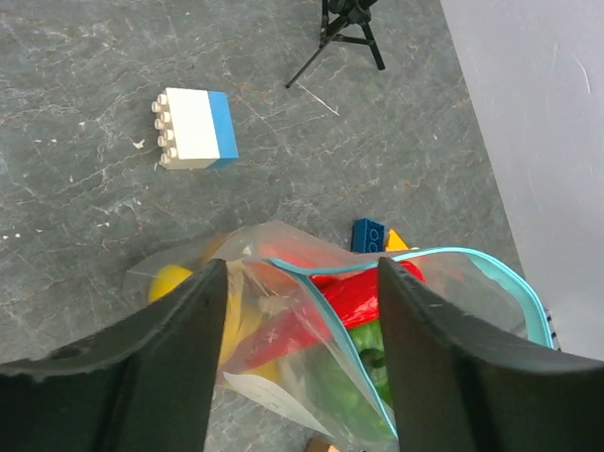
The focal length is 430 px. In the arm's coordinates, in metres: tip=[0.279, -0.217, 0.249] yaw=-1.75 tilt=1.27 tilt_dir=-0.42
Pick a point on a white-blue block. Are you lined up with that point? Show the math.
White-blue block: at (192, 124)
Where the gripper would land if lowered straight down: (117, 315)
Offset right in the image: about 0.034 m
Offset up in the image: about 0.161 m
Image right, in the arm's axes = (cos(yaw), sin(yaw)) = (cos(-1.75), sin(-1.75)) = (-0.178, -0.984)
Image up, in the arm's axes = (-sin(yaw), cos(yaw)) = (0.984, -0.178)
Move = offset right * image right + offset up * image up = 0.034 * (-0.178, -0.984) + 0.161 * (0.984, -0.178) = (0.152, -0.062) m
Target = tip + move = (0.279, -0.217) + (0.152, -0.062) = (0.431, -0.279) m
Distance to move = sqrt(0.152^2 + (-0.062)^2) = 0.164 m
Lined up (within 0.02 m)? 0.164 >= 0.02, so no
